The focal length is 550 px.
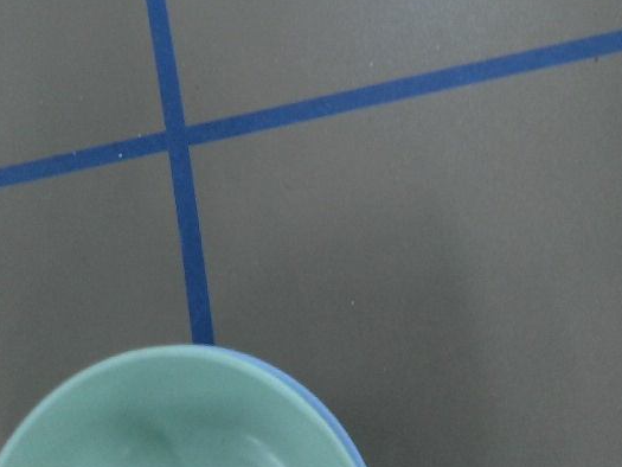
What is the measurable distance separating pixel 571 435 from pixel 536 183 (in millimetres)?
115

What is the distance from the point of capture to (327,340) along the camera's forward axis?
26.2cm

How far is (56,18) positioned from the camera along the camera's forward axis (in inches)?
12.07

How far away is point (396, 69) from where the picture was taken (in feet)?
0.91

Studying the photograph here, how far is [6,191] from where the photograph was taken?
294 millimetres

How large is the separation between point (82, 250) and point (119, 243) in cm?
2.0

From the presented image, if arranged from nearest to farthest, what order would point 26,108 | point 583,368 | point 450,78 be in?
1. point 583,368
2. point 450,78
3. point 26,108

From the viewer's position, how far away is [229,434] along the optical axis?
236 mm

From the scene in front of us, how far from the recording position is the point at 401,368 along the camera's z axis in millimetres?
255

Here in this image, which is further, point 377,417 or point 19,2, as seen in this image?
point 19,2

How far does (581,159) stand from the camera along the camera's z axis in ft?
0.85

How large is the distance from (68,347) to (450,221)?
0.655 ft

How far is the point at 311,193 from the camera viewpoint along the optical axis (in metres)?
0.27

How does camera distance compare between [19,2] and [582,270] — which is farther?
[19,2]

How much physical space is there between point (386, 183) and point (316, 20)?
9.6cm

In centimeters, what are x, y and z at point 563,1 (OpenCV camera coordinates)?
(12.9, -11.8, 27.3)

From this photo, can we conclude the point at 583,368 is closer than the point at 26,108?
Yes

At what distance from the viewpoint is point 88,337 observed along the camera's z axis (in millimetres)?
276

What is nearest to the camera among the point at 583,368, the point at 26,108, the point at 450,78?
the point at 583,368

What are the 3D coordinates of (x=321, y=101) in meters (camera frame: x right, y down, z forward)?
(0.006, -0.068, 0.279)

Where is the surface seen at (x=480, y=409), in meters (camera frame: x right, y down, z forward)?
(0.077, 0.079, 0.249)

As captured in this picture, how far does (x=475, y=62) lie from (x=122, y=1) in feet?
0.64

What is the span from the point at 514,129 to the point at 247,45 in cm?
14.5
